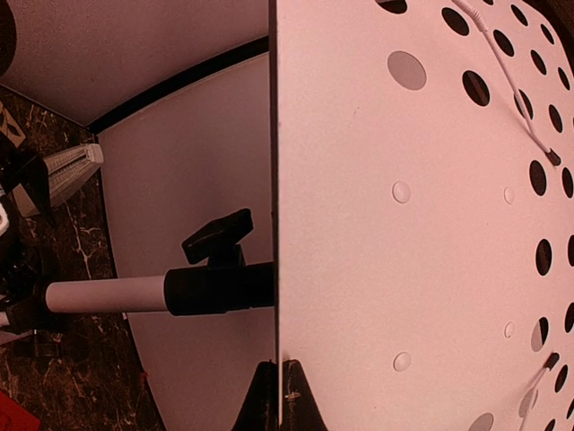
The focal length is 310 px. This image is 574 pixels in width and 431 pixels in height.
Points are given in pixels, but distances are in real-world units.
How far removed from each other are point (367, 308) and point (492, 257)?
0.211 ft

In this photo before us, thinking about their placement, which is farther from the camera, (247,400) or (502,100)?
(502,100)

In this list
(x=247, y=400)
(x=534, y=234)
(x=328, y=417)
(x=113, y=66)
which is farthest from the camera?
(x=113, y=66)

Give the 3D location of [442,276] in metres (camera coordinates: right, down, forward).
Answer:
(0.061, 0.022, 0.102)

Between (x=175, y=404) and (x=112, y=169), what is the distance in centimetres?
63.6

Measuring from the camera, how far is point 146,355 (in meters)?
0.662

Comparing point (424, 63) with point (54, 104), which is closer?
point (424, 63)

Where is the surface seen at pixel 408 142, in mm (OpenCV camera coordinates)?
(47, -27, 103)

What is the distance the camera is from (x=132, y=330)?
0.677m

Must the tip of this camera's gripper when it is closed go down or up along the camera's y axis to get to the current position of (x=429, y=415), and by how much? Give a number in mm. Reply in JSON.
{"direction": "down", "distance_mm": 30}

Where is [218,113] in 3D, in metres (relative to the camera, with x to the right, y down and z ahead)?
(-0.149, -0.253, 0.721)

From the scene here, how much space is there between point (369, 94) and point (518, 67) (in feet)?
0.378

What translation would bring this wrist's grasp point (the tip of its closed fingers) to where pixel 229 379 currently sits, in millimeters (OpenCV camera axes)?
(-113, 317, 531)

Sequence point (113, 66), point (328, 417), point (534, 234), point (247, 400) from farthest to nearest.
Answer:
point (113, 66) → point (534, 234) → point (328, 417) → point (247, 400)

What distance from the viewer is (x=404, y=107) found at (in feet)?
0.341

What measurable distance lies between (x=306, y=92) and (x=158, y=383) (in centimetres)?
77.9

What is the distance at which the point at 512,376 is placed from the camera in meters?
0.107

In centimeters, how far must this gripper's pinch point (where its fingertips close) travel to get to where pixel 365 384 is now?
3.1

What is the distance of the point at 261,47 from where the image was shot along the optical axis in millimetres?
705

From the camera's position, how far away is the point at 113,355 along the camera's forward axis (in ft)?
1.873

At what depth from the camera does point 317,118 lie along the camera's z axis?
3.78 inches

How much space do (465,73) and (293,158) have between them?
9.8cm

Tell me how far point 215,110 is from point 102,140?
36.0 cm

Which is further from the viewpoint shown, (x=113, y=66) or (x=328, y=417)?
(x=113, y=66)

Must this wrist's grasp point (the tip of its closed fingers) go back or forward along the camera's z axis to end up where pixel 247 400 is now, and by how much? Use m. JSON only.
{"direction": "back", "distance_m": 0.025}

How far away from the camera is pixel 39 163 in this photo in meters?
0.182

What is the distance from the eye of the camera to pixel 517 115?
0.120m
